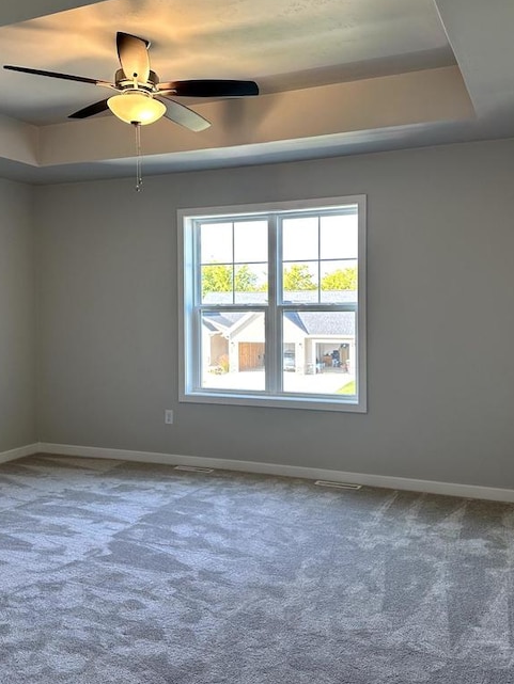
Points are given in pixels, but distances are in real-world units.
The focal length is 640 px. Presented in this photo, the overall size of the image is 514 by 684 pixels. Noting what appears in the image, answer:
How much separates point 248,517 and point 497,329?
2.13 metres

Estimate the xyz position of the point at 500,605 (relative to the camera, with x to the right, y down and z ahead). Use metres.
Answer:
(1.10, 1.19, 2.96)

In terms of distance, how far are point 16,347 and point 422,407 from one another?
367cm

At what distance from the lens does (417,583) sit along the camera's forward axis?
10.5ft

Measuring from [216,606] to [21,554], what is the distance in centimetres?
129

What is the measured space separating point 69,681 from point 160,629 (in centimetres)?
46

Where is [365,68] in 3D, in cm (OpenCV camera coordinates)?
(68, -170, 392)

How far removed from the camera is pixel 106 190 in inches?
228

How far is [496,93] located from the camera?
3.43m

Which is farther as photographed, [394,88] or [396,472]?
[396,472]

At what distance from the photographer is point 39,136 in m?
5.23

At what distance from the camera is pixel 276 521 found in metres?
4.10

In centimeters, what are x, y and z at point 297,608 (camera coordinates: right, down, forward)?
(18, 120, 295)

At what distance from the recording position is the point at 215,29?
329cm

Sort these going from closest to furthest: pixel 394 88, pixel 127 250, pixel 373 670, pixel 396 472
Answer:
pixel 373 670 → pixel 394 88 → pixel 396 472 → pixel 127 250

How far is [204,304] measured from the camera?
18.3 ft

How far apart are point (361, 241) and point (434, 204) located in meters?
0.59

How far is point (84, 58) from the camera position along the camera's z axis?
145 inches

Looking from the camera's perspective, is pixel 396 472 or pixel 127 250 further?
pixel 127 250

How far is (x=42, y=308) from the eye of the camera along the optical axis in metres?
6.15

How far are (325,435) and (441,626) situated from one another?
7.72ft

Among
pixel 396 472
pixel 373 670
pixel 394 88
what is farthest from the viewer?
pixel 396 472

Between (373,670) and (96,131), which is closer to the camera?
(373,670)
